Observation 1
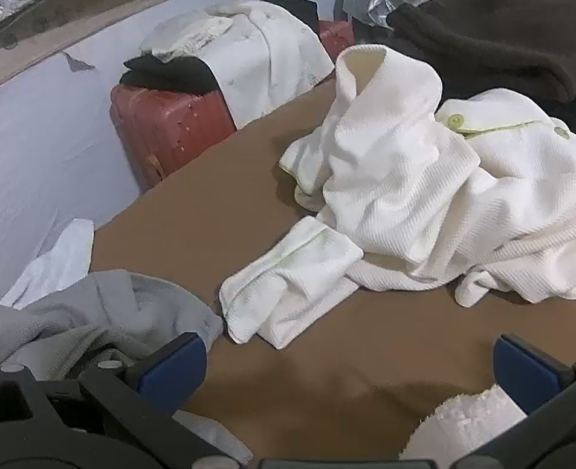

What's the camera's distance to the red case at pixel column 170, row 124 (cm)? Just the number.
63.9
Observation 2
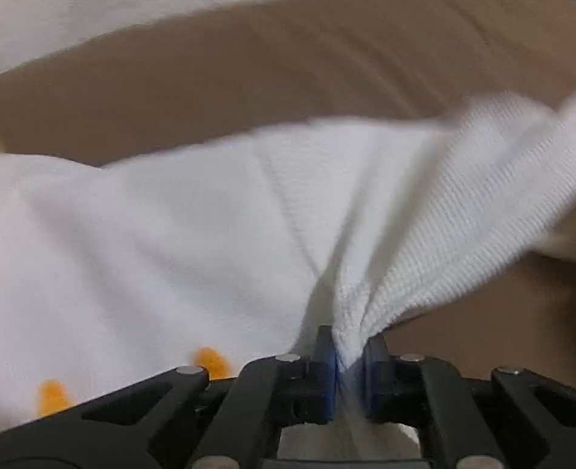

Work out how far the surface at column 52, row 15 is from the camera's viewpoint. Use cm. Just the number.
45.7
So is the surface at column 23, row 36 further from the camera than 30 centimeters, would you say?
Yep.
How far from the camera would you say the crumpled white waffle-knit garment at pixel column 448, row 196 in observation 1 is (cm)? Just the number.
34.3
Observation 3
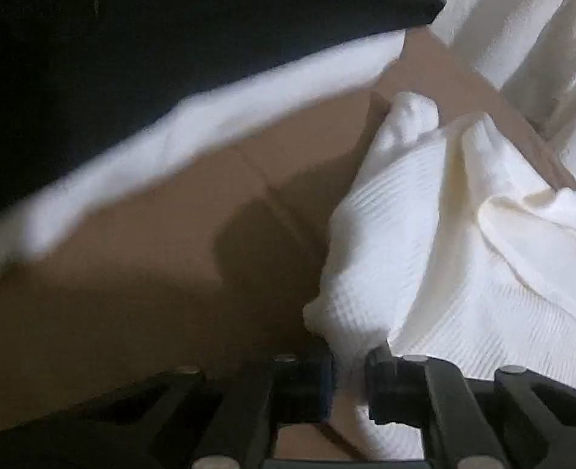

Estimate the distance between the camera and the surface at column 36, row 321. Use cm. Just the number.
14.6
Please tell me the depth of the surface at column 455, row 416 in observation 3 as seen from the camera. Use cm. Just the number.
7.6
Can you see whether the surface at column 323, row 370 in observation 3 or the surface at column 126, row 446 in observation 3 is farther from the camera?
surface at column 323, row 370 in observation 3
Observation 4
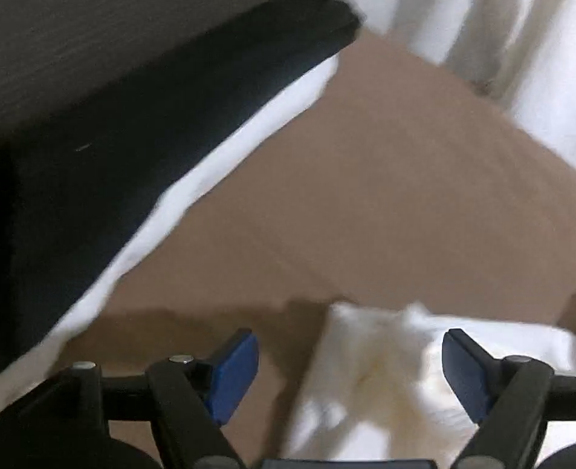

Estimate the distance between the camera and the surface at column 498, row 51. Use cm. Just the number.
66.2
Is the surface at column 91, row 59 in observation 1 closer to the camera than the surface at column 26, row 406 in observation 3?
Nope.
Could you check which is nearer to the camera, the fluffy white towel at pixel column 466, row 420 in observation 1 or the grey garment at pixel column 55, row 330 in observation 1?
fluffy white towel
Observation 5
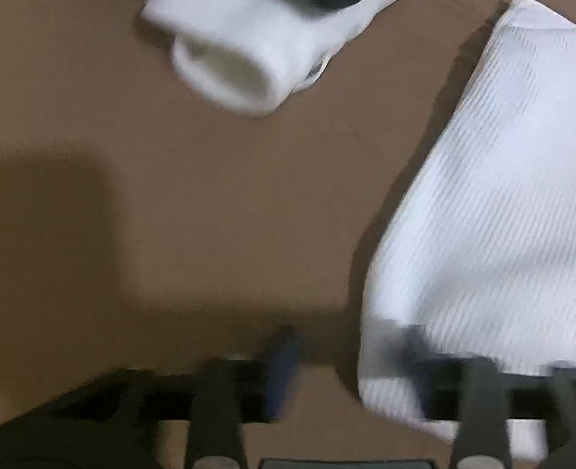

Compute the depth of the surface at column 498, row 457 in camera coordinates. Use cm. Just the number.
6.0
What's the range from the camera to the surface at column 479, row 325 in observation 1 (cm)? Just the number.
33.9
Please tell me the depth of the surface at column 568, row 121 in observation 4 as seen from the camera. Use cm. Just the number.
59.9
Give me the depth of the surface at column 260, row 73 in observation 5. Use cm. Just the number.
19.4
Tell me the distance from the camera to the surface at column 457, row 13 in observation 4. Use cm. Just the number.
68.8
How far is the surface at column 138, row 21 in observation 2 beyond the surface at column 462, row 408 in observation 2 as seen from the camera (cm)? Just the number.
42.9
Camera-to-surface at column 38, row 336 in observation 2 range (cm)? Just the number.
16.2
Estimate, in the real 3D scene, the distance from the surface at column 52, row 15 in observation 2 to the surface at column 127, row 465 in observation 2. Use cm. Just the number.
56.8
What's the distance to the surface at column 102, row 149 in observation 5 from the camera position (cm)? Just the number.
18.6
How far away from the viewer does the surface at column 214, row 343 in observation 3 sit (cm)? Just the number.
18.0
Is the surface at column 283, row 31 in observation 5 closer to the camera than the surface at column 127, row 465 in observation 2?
Nope.
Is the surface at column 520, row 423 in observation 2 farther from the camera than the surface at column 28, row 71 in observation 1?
Nope.
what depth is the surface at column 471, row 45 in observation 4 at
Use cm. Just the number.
69.5
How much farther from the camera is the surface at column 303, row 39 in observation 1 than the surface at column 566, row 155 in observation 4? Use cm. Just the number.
9.7
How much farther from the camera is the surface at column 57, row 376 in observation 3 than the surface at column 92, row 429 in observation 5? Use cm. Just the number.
6.8
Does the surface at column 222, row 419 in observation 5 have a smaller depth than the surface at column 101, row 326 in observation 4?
Yep.
